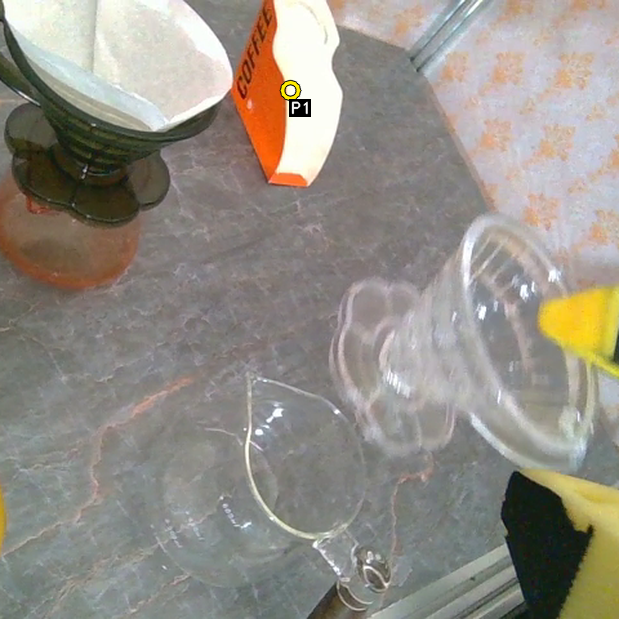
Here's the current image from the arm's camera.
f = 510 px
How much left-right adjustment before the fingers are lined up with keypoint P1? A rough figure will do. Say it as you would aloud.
thirty-three millimetres to the right
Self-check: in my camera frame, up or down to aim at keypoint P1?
up
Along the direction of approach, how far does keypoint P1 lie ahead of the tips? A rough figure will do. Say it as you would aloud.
four hundred twenty-five millimetres
